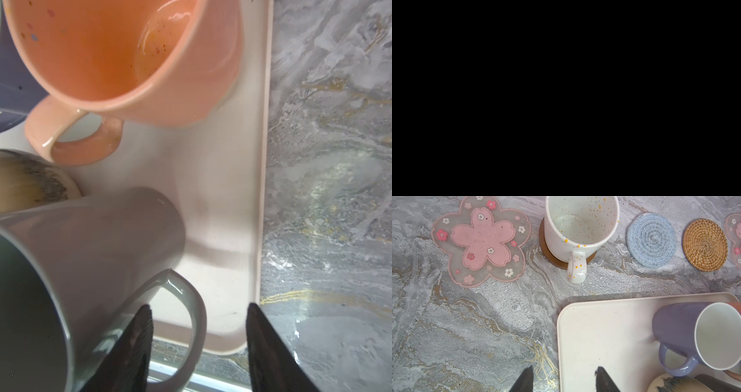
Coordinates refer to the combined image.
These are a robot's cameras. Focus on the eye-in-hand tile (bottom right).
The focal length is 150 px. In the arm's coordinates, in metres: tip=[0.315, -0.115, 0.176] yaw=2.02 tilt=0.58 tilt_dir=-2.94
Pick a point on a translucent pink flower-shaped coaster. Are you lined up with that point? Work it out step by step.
Translucent pink flower-shaped coaster: at (482, 239)
Going straight down, the gripper lands at: (547, 331)
Offset right in the picture ≈ -0.110 m
Offset up in the picture ≈ 0.145 m
Picture right, in the arm's axes = (cos(yaw), sin(yaw)) = (cos(2.02), sin(2.02)) = (-0.434, 0.901)
Picture up, in the arm's axes = (-sin(yaw), cos(yaw)) = (-0.901, -0.434)
Move = offset right * picture right + offset up * picture up = -0.110 * (-0.434, 0.901) + 0.145 * (-0.901, -0.434) = (-0.083, -0.162) m
New position = tip + move = (0.315, -0.115) + (-0.083, -0.162) = (0.232, -0.277) m
Distance to move = sqrt((-0.083)^2 + (-0.162)^2) = 0.182 m
Lined up (within 0.02 m)? 0.182 >= 0.02, so no
